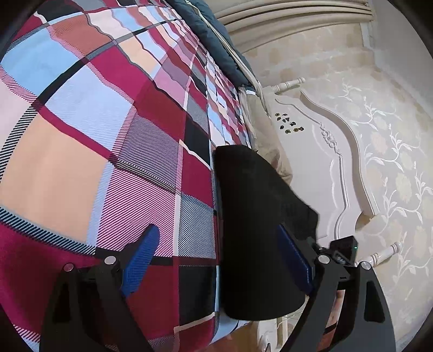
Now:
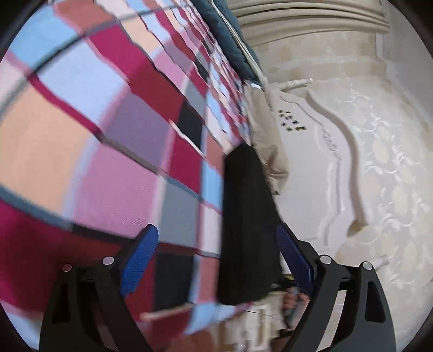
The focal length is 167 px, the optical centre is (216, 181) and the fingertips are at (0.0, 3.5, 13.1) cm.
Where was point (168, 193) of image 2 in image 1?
[184, 209]
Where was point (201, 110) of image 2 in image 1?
[204, 124]
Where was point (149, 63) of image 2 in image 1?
[150, 82]
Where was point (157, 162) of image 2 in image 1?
[171, 181]
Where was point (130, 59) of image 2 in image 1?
[131, 80]
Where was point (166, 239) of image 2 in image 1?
[186, 253]
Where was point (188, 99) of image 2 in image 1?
[191, 115]
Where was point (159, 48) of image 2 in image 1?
[157, 66]
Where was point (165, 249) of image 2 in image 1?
[186, 263]
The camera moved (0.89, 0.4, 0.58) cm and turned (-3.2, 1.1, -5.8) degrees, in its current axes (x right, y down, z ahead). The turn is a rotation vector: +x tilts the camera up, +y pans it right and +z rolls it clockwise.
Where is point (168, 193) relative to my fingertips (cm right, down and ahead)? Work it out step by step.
Match in image 1: (184, 209)
Lens distortion: small
Corrected for the turn = (184, 209) rotated by (3.2, -1.1, 5.8) degrees = (179, 196)
Shift in x = 179 - 168 = 11 px
Pixels from centre = 179 - 216 = -37 px
Depth = (focal length · move right - pixels from centre · move ahead) / shift = (167 · 0.89 - (-37) · 0.58) / 11 = (148.63 - (-21.46)) / 11 = 170.09 / 11 = 15.5 cm
Right of the camera ≈ -4.6 cm
Down from the camera ≈ 1.2 cm
From the fingertips = (right, down, depth) - fingertips = (-4.6, 1.2, 15.5) - (0.0, 3.5, 13.1) = (-4.6, -2.3, 2.4) cm
Between the fingers? no
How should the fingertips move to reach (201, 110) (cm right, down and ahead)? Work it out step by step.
Match in image 1: (204, 124)
Lens distortion: small
Corrected for the turn = (204, 124) rotated by (3.2, -1.1, 5.8) degrees = (207, 112)
Shift in x = 207 - 201 = 6 px, too small to triangulate
Estimated depth ≈ 25.9 cm
Right of the camera ≈ -2.5 cm
Down from the camera ≈ -11.8 cm
From the fingertips = (right, down, depth) - fingertips = (-2.5, -11.8, 25.9) - (0.0, 3.5, 13.1) = (-2.5, -15.3, 12.8) cm
Between the fingers? no
